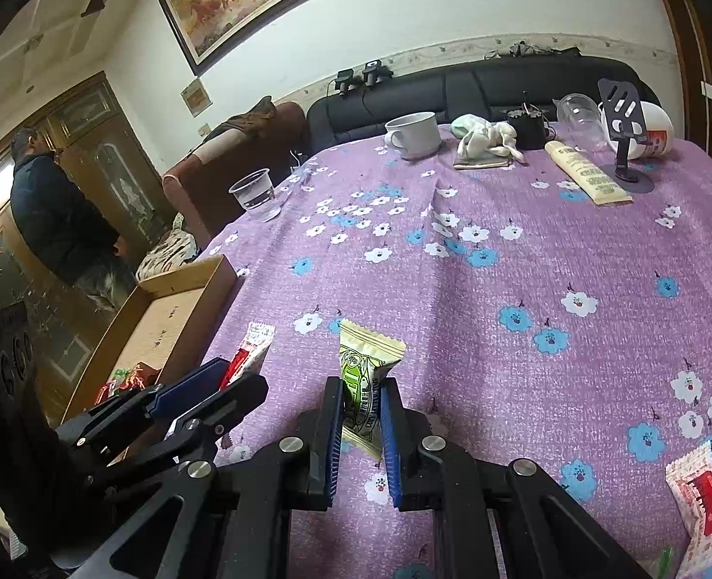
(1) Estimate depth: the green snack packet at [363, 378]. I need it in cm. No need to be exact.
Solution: 11 cm
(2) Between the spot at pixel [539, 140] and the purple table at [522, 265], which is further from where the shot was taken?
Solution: The spot at pixel [539, 140]
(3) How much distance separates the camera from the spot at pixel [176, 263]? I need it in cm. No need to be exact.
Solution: 180 cm
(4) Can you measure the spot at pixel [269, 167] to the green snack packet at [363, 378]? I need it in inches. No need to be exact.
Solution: 65 in
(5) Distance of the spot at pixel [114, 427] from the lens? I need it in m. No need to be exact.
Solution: 0.11 m
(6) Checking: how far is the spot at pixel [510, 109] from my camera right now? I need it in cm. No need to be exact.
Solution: 103 cm
